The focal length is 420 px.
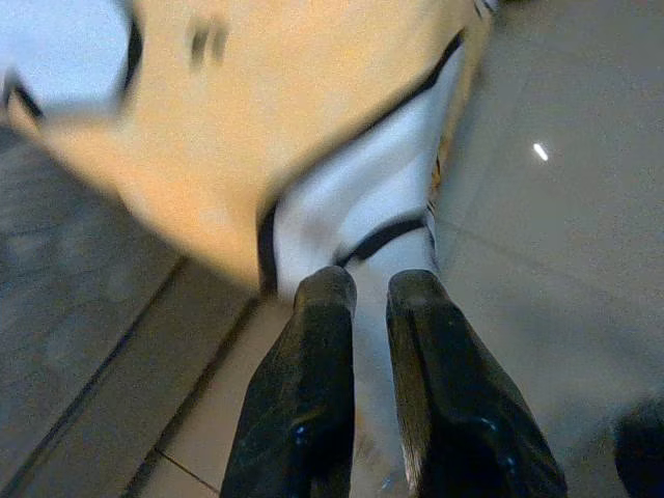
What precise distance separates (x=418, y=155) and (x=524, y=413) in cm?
10.9

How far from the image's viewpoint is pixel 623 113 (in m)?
0.889

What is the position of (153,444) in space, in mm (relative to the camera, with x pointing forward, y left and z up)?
(605, 265, -282)

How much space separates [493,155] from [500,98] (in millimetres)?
145

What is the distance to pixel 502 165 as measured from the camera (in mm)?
836

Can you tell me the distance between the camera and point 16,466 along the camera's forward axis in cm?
41.8

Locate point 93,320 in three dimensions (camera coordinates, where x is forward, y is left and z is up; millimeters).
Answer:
(405, 234, -69)

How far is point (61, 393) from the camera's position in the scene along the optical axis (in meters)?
0.421

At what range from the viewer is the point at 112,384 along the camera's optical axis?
0.492m

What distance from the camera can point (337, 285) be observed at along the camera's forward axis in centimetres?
8.9

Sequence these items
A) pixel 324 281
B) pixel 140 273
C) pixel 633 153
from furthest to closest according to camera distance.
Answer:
pixel 633 153 > pixel 140 273 > pixel 324 281

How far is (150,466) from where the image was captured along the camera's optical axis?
1.946 ft

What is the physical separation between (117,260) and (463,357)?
39.0cm

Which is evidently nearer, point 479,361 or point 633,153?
point 479,361

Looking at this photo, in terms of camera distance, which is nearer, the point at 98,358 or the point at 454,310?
the point at 454,310

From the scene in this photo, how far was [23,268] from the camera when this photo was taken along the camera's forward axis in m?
0.313

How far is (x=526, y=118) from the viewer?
0.875 metres

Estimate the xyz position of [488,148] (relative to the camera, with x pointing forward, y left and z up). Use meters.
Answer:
(0.848, -0.302, 0.200)

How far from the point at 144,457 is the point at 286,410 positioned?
2.174 ft

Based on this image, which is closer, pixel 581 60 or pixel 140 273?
pixel 140 273

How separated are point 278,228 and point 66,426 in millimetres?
449

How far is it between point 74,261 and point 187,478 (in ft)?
1.278

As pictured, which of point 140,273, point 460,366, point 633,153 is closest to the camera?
point 460,366
